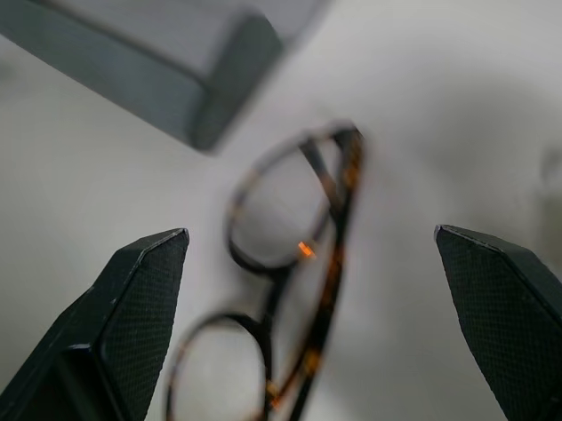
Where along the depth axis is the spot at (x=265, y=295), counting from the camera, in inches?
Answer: Around 5.0 inches.
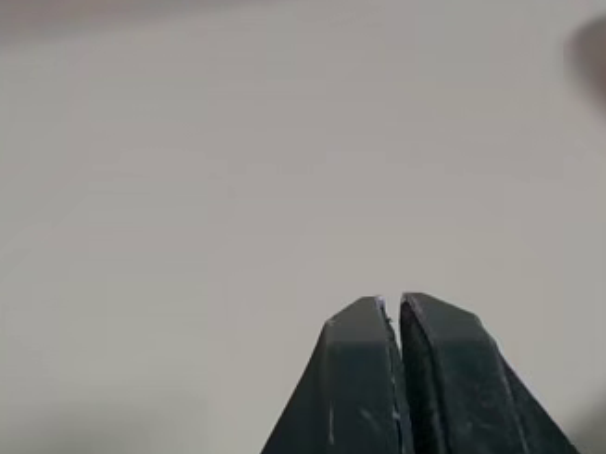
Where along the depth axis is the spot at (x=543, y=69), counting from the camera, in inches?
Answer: Around 14.6 inches.
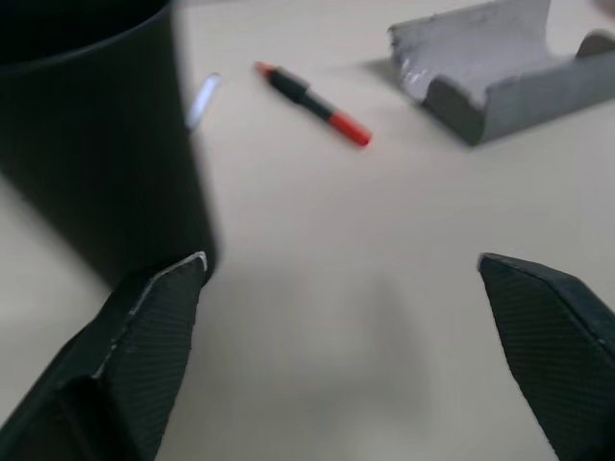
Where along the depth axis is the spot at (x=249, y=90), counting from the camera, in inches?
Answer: Around 11.6 inches.
